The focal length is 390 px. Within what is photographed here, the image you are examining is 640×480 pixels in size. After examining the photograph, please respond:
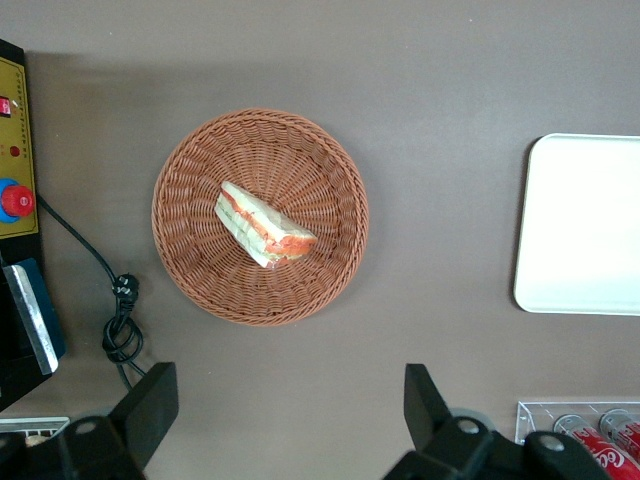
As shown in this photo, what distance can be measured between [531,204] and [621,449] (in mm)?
403

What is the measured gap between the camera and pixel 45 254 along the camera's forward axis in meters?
0.583

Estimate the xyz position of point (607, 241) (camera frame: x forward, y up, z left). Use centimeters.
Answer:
(57.8, 0.6, -42.8)

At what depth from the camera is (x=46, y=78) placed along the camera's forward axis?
54.4cm

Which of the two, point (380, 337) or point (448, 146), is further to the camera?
point (380, 337)

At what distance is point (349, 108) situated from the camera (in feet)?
1.808

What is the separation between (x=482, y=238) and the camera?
58.0cm

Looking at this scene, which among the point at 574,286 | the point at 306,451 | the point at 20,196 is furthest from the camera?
the point at 306,451

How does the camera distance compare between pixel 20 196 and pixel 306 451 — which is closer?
pixel 20 196

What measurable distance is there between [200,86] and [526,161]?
0.481 metres

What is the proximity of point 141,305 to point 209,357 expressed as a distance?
0.132m

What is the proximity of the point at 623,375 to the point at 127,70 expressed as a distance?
2.894ft

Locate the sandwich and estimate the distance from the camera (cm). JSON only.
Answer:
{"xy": [262, 224], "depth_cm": 46.8}

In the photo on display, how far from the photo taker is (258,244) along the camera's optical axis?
0.460 metres

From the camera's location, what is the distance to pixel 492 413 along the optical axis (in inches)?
24.58

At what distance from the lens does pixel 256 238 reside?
1.525 feet

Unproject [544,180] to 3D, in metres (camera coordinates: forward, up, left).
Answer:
(0.564, 0.095, -0.324)

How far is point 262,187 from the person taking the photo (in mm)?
552
